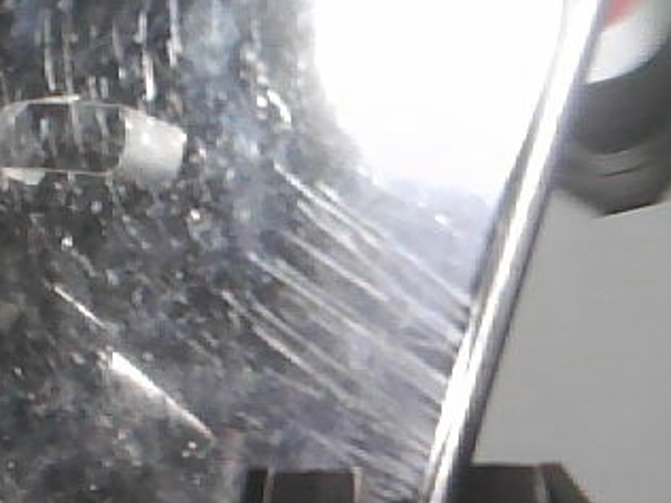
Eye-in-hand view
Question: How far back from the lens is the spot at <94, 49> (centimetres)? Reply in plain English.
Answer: The camera is separated from the spot at <94, 49> by 16.5 cm.

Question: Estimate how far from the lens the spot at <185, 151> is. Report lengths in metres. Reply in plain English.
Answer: Seen from the camera, the spot at <185, 151> lies at a depth of 0.153 m.

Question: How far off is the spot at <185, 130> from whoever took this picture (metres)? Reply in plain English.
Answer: Relative to the camera, the spot at <185, 130> sits at a depth of 0.153 m.

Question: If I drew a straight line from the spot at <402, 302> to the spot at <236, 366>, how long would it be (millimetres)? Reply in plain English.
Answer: The Euclidean distance from the spot at <402, 302> to the spot at <236, 366> measures 25 mm.

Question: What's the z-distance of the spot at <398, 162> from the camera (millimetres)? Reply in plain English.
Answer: From where the picture was taken, the spot at <398, 162> is about 135 mm away.

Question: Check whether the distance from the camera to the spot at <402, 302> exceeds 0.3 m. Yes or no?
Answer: No.

